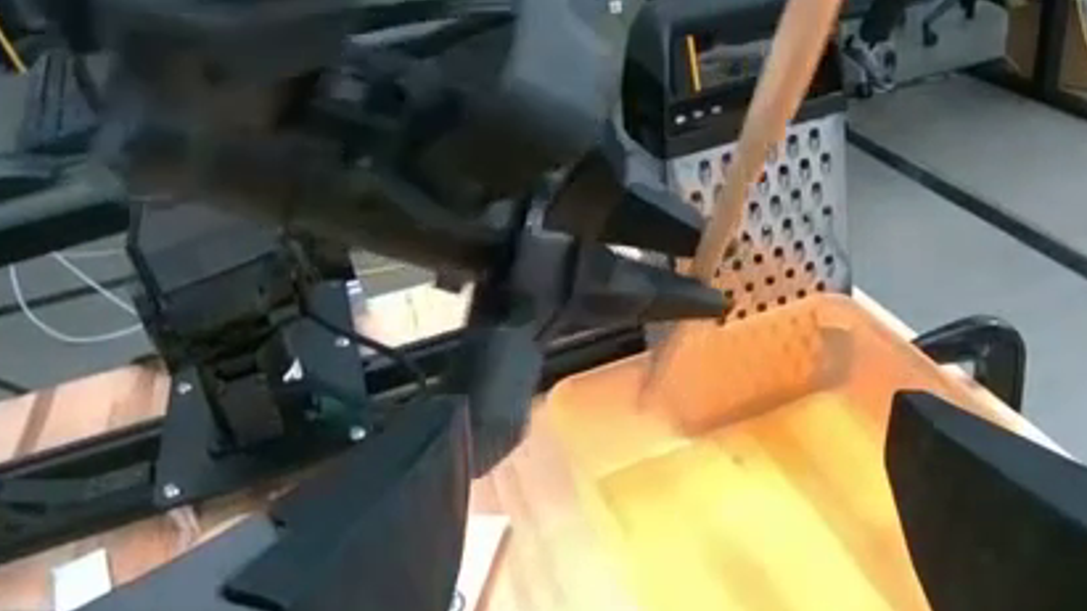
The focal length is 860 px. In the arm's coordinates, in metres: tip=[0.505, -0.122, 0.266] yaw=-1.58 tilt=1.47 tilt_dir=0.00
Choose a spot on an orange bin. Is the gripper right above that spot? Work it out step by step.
Orange bin: at (728, 474)
Where the gripper would land: below the image
Offset right in the image ≈ 0.016 m
Offset up in the image ≈ 0.290 m
Image right, in the arm's axes = (cos(yaw), sin(yaw)) = (cos(-1.58), sin(-1.58)) = (-0.009, -1.000)
Image up, in the arm's axes = (-sin(yaw), cos(yaw)) = (1.000, -0.009)
Move = offset right × image right + offset up × image up = 0.016 × (-0.009, -1.000) + 0.290 × (1.000, -0.009) = (0.290, -0.019) m
Target = tip + move = (0.505, -0.122) + (0.290, -0.019) = (0.795, -0.141) m
Distance to move = √(0.290² + (-0.019)²) = 0.291 m
Lined up (within 0.02 m)? 0.291 ≥ 0.02, so no
